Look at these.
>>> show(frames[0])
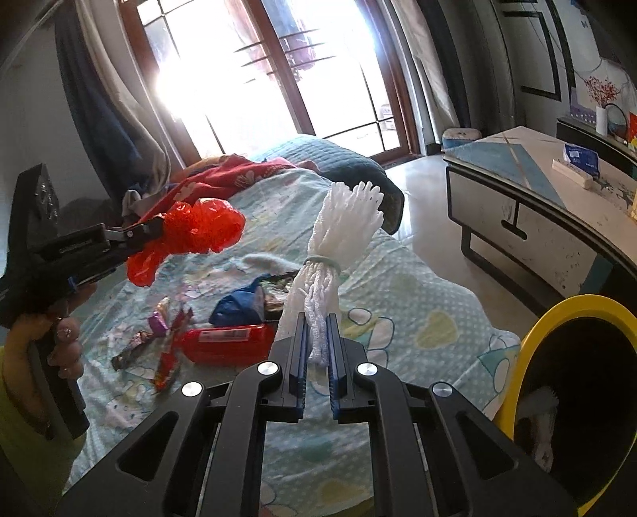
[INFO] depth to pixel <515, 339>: 15.7 cm
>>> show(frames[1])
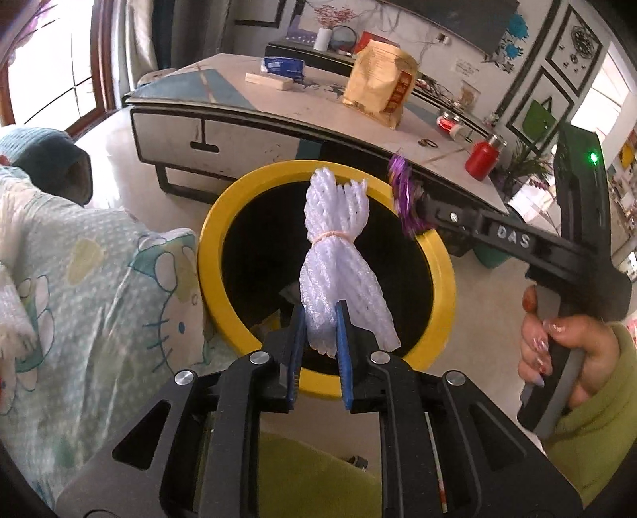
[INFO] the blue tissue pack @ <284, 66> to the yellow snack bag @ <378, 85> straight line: 37.3 cm
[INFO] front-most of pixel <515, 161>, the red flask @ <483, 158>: the red flask @ <483, 158>
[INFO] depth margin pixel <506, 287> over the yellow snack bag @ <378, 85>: 49.0 cm
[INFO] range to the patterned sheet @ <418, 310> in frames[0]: 18.4 cm
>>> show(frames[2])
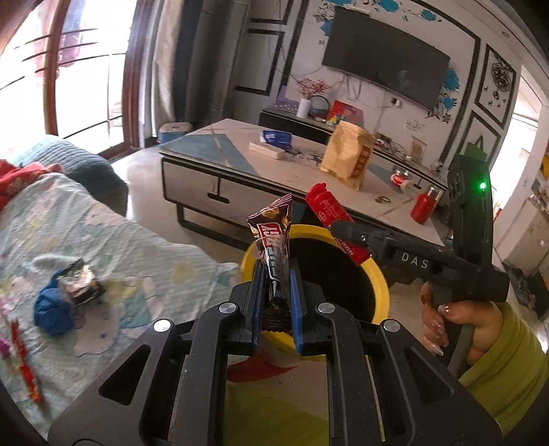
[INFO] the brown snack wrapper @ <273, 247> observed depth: 11.4 cm
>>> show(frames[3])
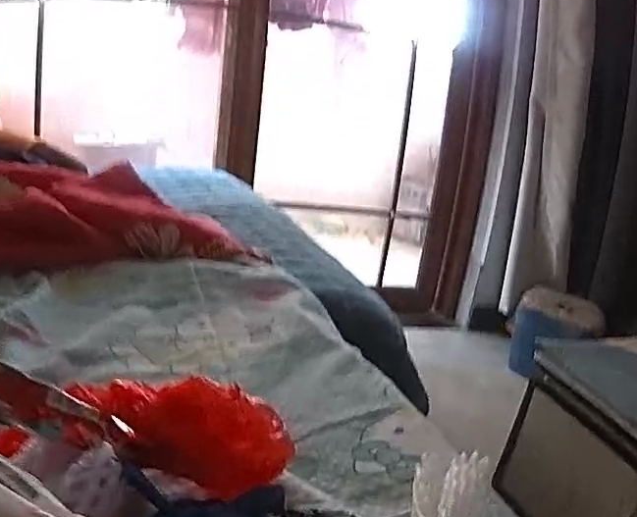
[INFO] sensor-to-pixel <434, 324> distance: 218.9 cm
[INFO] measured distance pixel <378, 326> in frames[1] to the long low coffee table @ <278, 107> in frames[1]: 62.8 cm
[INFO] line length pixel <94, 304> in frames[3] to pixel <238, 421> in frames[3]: 25.5 cm
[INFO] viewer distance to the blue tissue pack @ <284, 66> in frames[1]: 68.8 cm
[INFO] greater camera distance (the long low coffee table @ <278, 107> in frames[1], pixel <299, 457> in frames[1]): the long low coffee table @ <278, 107> in frames[1]
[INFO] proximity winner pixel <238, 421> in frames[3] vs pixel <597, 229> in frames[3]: pixel <238, 421> in frames[3]
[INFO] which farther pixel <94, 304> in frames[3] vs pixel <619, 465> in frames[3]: pixel <619, 465> in frames[3]
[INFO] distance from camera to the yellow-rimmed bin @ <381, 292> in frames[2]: 34.2 cm
